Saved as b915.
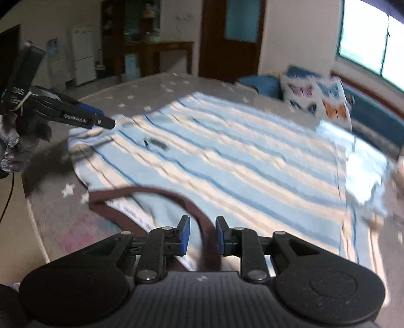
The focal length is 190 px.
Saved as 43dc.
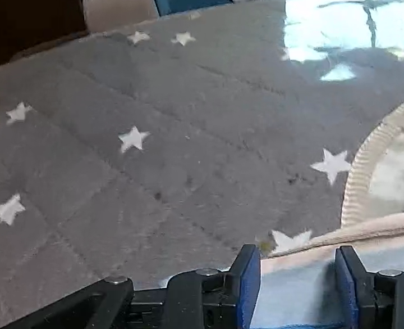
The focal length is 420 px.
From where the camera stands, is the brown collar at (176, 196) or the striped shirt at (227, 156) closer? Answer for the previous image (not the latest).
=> The brown collar is nearer the lens.
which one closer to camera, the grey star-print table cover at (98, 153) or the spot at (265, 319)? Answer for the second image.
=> The spot at (265, 319) is nearer.
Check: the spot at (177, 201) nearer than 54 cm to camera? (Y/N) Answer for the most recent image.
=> Y
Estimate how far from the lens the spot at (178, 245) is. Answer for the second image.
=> Roughly 21.3 cm from the viewpoint.
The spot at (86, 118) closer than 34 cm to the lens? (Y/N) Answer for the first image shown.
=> Y
